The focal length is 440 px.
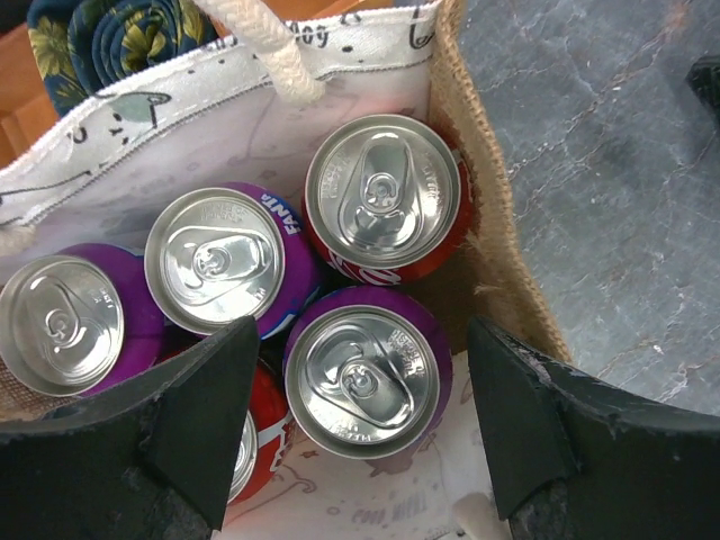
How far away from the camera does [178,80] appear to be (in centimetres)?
12.4

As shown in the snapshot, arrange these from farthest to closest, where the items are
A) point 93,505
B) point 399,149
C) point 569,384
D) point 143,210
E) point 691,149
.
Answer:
point 691,149, point 143,210, point 399,149, point 569,384, point 93,505

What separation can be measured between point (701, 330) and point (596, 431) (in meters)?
0.237

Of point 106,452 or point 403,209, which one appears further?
point 403,209

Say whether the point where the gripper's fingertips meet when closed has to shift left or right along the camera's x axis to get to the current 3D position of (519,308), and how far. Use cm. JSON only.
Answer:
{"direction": "right", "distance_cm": 4.5}

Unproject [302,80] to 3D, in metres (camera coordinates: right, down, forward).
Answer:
(-0.018, -0.054, 0.125)

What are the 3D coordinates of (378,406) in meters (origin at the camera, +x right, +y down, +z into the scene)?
(0.004, 0.048, 0.152)

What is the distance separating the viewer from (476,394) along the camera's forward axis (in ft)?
0.448

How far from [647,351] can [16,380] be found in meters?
0.306

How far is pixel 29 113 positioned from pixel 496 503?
35.4 centimetres

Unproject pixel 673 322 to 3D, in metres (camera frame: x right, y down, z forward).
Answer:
(0.174, 0.030, 0.247)

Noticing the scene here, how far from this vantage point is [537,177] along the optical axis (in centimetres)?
25.7

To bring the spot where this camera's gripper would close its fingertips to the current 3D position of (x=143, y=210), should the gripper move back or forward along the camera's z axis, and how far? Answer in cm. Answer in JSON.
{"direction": "forward", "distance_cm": 3.4}

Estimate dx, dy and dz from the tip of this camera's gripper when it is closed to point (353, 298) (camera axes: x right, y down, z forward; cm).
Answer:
(-0.2, -0.9, 0.8)

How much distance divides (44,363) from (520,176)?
25.0 cm

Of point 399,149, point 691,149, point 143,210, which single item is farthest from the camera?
point 691,149

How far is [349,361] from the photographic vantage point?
15.2cm

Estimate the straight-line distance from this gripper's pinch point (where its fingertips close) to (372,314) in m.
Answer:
0.007

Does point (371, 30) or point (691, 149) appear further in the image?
point (691, 149)

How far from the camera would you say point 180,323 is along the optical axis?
6.30 inches

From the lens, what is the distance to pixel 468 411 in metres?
0.175

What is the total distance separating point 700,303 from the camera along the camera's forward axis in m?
0.246

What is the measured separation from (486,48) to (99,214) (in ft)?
0.745

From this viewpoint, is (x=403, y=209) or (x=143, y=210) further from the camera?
(x=143, y=210)

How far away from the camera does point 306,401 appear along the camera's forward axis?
6.17 inches

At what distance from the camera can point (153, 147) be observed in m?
0.149
